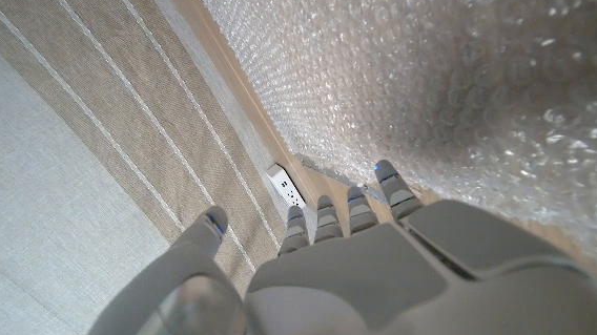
Question: Find the depth of the white box at x=284, y=182. [cm] Tell me briefly.
Answer: Close to 69.1 cm.

Question: Measure the white box at x=284, y=182 to the spot at pixel x=547, y=207, straight line. [cm] Tell me briefly.
Answer: About 58.6 cm apart.

Question: Distance of the spot at pixel x=1, y=283 from the lens in cm? Tell me briefly.
Answer: Depth: 49.4 cm.

